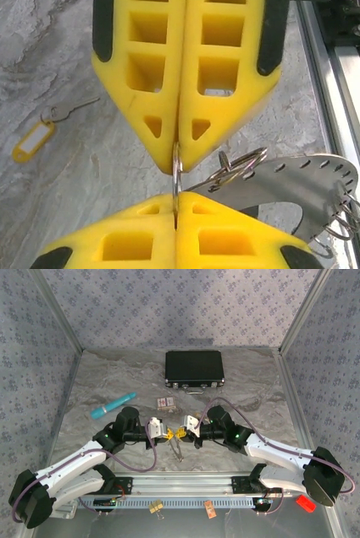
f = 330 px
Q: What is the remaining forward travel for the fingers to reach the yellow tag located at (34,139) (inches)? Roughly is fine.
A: 8
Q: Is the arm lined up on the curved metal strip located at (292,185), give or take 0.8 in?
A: No
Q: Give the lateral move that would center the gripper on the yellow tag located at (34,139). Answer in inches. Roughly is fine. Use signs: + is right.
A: -5
